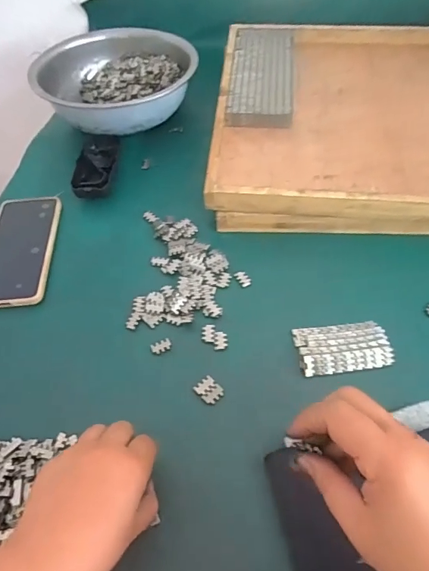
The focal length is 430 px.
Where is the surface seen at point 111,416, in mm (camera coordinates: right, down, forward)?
(-96, 122, 404)

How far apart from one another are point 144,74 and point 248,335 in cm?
46.8

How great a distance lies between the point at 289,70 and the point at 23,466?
0.595 meters

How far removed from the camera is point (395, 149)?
54.4 centimetres

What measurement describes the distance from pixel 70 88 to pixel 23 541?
629 mm

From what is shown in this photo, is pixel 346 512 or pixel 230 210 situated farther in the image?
pixel 230 210

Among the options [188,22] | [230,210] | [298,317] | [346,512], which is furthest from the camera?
[188,22]

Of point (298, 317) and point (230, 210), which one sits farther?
point (230, 210)

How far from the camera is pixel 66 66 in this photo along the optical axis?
0.665m

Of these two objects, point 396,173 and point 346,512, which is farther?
point 396,173

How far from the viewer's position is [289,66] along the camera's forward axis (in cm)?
62.9

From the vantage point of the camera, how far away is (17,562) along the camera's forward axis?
10.14 inches

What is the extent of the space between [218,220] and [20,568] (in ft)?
1.222

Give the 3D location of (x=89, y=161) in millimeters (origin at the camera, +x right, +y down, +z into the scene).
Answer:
(-163, -162, 569)

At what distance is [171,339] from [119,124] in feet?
1.062

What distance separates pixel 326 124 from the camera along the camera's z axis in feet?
1.881

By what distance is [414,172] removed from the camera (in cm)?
52.4

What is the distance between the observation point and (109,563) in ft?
0.929

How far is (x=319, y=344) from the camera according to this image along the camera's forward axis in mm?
426

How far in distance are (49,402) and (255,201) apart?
300mm

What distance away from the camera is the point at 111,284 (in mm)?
485

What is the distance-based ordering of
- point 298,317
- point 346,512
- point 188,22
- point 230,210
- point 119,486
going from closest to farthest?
point 346,512, point 119,486, point 298,317, point 230,210, point 188,22

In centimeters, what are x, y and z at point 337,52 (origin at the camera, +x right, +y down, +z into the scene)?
(18.3, -34.6, 64.5)
